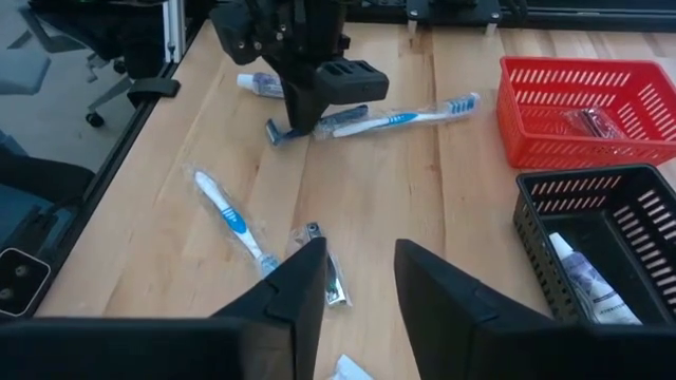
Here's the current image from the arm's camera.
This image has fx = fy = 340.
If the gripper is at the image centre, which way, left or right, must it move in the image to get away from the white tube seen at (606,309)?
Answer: Left
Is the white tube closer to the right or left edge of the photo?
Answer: Right
